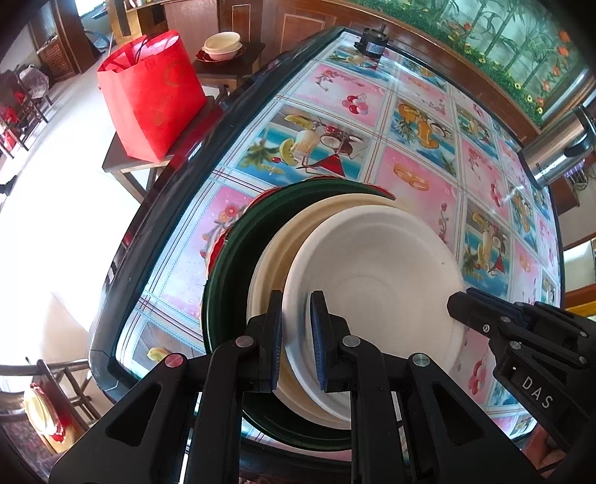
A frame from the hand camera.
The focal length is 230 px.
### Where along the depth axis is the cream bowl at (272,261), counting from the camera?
118 millimeters

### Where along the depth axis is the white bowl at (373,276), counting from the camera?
145 millimeters

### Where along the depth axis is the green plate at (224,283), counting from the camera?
111 millimeters

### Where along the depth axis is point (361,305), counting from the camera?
141 millimeters

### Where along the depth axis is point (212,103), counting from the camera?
583 millimeters

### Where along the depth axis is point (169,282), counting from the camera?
182 millimeters

